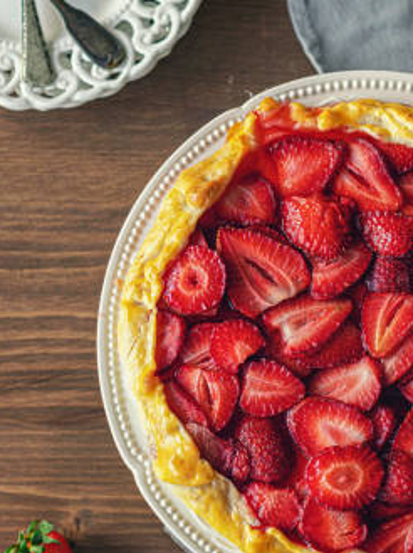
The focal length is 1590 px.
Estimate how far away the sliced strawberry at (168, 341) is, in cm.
83.8
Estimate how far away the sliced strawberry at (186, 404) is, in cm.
83.9
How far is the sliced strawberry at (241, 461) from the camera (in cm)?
83.8
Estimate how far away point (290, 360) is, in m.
0.846
